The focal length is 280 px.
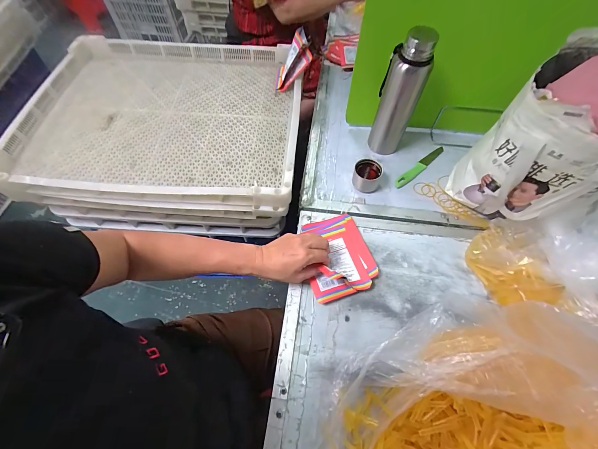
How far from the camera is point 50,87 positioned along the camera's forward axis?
0.71m

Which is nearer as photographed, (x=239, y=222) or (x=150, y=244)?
(x=150, y=244)

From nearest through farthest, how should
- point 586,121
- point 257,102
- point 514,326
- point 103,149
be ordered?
point 514,326 → point 586,121 → point 103,149 → point 257,102

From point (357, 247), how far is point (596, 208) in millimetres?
417

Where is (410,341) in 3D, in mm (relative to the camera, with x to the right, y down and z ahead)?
(179, 187, 446)

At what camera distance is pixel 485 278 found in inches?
20.54

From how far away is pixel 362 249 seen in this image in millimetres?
553

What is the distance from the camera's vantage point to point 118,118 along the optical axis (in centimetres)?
69.0

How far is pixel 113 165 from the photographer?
24.88 inches

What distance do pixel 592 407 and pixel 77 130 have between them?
1034 millimetres

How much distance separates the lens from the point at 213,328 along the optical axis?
540 mm

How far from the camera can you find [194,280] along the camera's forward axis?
115.8 centimetres

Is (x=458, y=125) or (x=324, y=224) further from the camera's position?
(x=458, y=125)

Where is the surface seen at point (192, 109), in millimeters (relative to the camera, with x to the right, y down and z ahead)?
(-275, -297, 716)

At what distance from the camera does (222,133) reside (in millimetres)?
677

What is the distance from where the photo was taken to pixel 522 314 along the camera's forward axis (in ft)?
1.03

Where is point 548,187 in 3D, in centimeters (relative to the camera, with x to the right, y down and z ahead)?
(40.3, -6.0, 45.0)

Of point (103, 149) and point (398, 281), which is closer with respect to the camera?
point (398, 281)

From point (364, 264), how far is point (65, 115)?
0.81m

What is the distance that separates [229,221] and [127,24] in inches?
67.00

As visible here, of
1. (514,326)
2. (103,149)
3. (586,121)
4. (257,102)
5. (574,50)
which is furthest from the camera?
(257,102)

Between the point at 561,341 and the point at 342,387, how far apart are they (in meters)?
0.28

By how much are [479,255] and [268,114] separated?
57.8 cm
